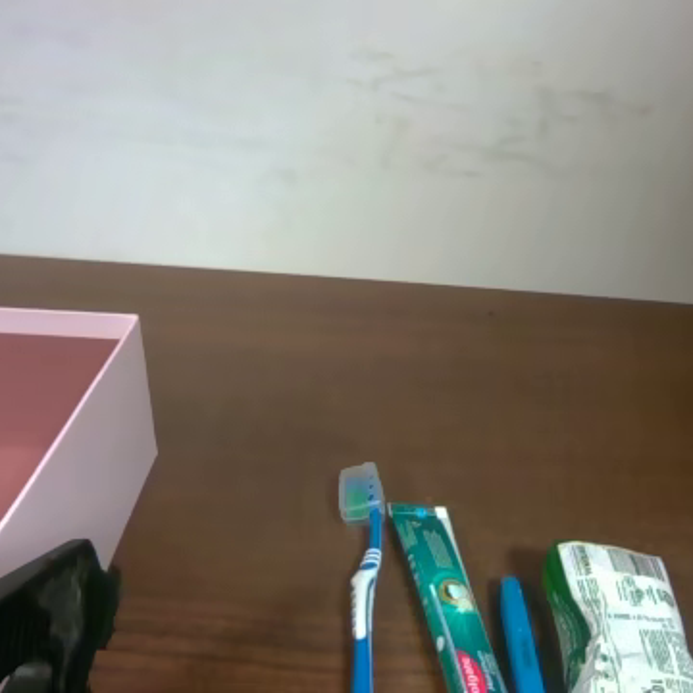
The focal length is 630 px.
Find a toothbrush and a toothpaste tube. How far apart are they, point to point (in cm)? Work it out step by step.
Toothbrush: at (359, 478), depth: about 35.1 cm
Toothpaste tube: at (422, 522), depth: about 32.6 cm
Gap in the image plane: about 3.9 cm
Depth gap = 35.1 - 32.6 = 2.5 cm
Straight-line distance = sqrt(gap in the image plane^2 + depth gap^2) = sqrt(3.9^2 + 2.5^2) = 4.6 cm
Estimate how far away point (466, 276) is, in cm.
63.6
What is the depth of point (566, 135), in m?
0.572
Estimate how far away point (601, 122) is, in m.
0.567
